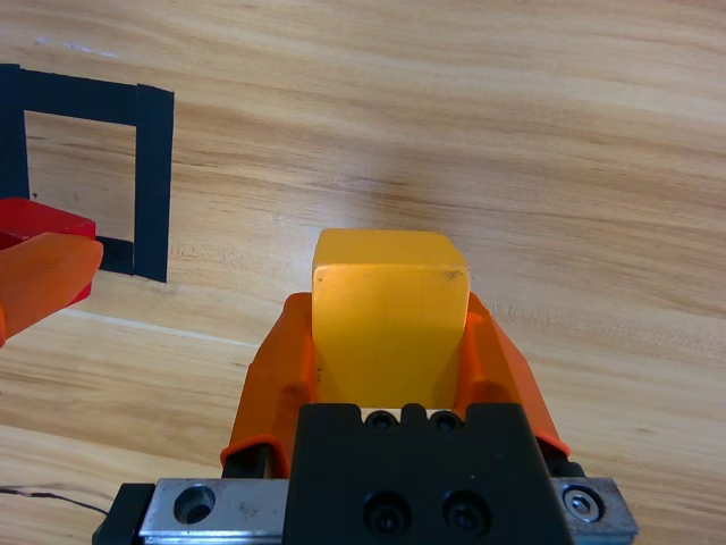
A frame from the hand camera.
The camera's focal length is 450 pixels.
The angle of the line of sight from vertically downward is 16 deg.
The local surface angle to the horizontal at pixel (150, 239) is 0 deg.
